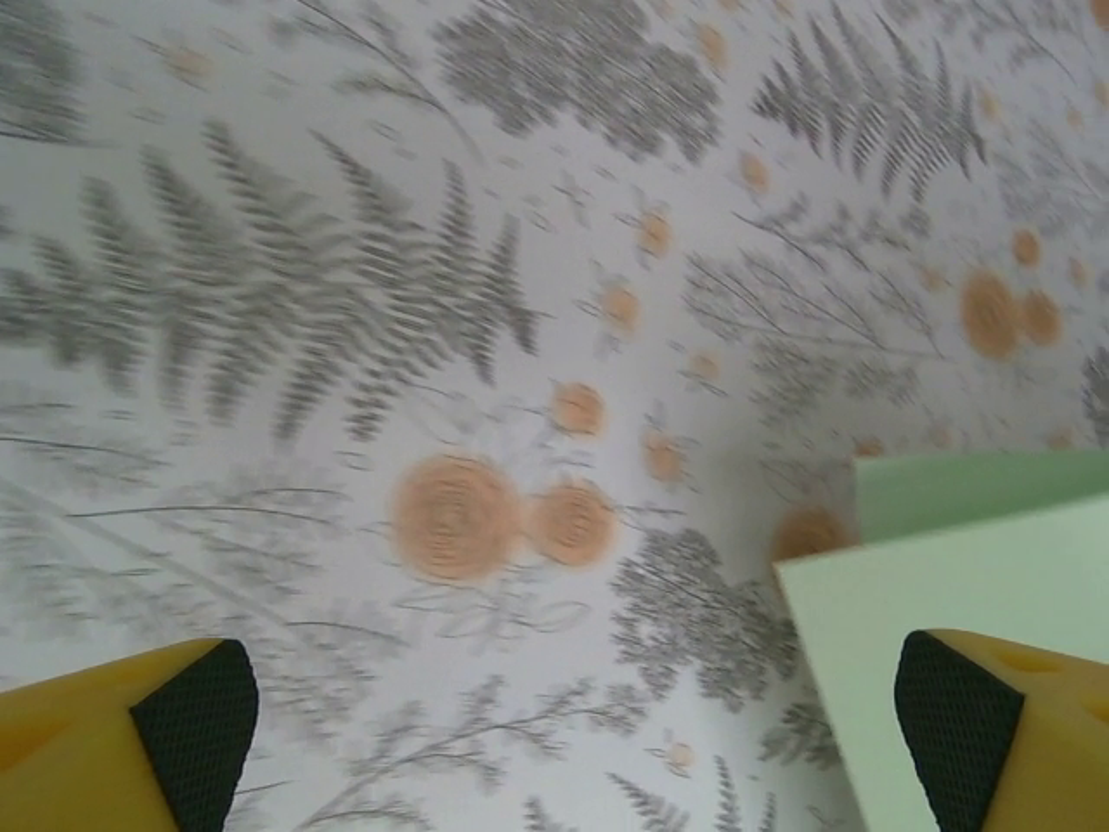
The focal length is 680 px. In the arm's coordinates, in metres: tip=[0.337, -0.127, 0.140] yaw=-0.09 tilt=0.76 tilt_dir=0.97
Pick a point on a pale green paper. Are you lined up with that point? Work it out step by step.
Pale green paper: at (1023, 576)
Going straight down, the gripper lands at: (399, 603)
Error right in the picture ≈ 0.145 m
Error up in the picture ≈ 0.006 m
Picture right, in the arm's axes = (cos(yaw), sin(yaw)) = (cos(-0.09), sin(-0.09)) = (0.996, -0.090)
Picture up, in the arm's axes = (-sin(yaw), cos(yaw)) = (0.090, 0.996)
Move = error right × picture right + error up × picture up = 0.145 × (0.996, -0.090) + 0.006 × (0.090, 0.996) = (0.145, -0.007) m
New position = tip + move = (0.337, -0.127) + (0.145, -0.007) = (0.482, -0.134) m
Length of the move = √(0.145² + (-0.007)²) = 0.145 m
Lined up (within 0.02 m)? 0.145 ≥ 0.02, so no
